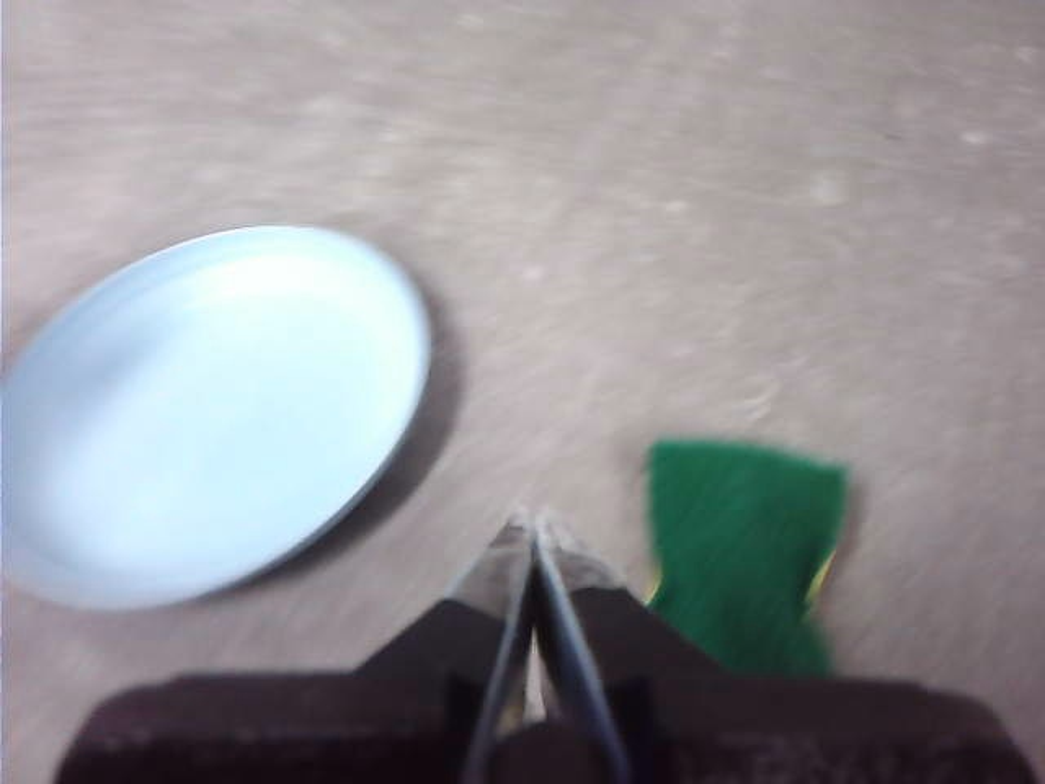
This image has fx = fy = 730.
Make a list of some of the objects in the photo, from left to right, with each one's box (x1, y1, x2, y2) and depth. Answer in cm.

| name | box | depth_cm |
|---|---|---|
| light blue plate | [3, 227, 429, 609] | 34.5 |
| green cloth | [650, 441, 846, 676] | 24.6 |

